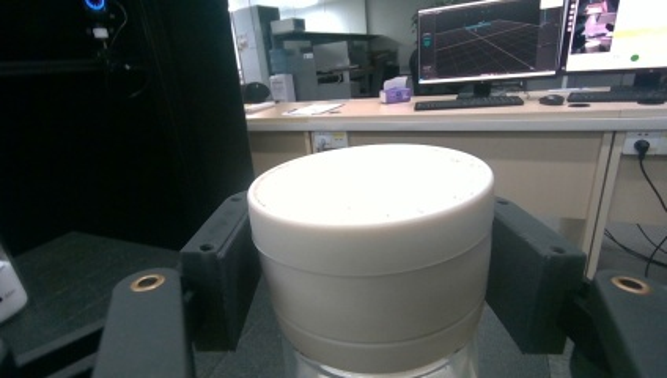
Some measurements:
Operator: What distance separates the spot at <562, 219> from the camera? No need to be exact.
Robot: Approx. 148 cm.
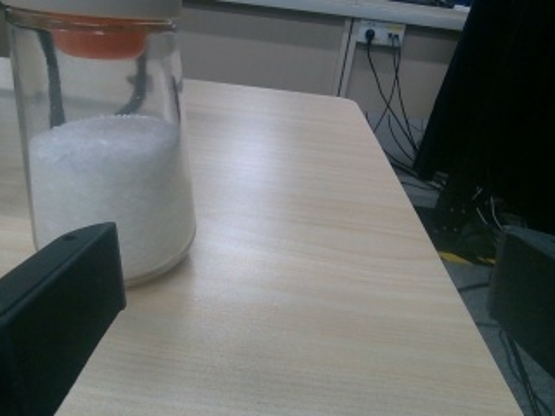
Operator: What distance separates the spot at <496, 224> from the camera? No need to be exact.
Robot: Approx. 146 cm.
